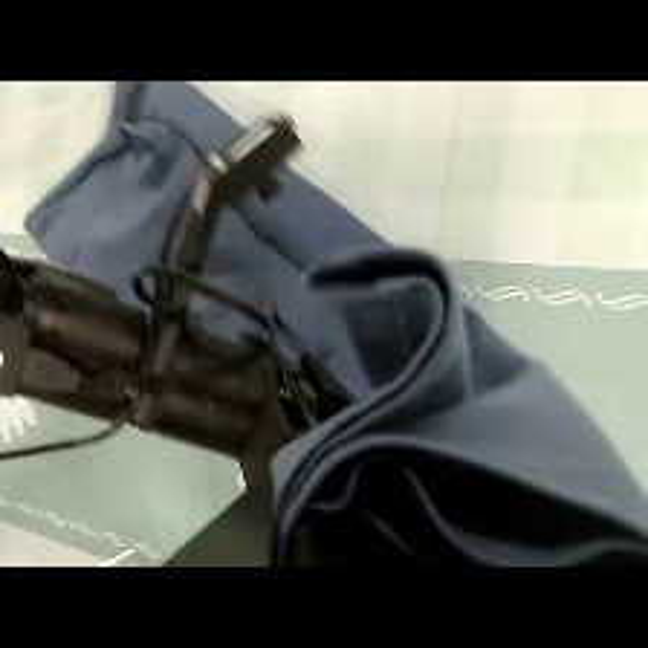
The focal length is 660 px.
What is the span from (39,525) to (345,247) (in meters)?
0.373

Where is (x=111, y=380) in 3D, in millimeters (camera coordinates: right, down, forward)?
(-87, 10, 341)

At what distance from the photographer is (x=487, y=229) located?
42.9 centimetres

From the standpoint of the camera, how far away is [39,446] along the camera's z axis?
1.956ft

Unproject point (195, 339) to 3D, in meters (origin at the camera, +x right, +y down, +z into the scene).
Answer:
(-0.045, -0.011, 0.347)

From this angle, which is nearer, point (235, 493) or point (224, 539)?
point (224, 539)

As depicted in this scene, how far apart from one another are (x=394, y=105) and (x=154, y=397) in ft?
0.880

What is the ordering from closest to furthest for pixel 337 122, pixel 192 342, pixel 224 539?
pixel 224 539 < pixel 192 342 < pixel 337 122

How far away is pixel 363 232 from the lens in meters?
0.463

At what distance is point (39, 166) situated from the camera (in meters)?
0.616

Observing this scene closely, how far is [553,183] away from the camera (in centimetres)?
41.1

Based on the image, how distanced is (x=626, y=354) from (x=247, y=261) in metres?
0.250

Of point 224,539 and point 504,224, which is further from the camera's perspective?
point 504,224

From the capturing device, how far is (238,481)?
19.76 inches

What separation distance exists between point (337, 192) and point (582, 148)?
0.528 feet

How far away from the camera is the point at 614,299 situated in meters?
0.393

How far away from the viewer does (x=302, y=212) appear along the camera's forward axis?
472mm

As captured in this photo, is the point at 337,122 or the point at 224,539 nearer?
the point at 224,539

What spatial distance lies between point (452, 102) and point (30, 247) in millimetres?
393

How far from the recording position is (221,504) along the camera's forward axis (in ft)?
1.669

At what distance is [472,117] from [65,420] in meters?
0.409

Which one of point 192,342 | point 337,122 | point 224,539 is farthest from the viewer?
point 337,122

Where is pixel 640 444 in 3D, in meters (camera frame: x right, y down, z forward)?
(0.204, 0.048, 0.377)
